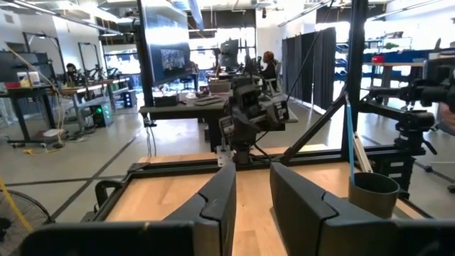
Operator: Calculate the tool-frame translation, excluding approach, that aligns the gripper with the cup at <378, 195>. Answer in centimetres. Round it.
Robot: 23 cm to the right; 17 cm down.
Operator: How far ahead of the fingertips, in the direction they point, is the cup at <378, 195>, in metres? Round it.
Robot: Around 0.22 m.
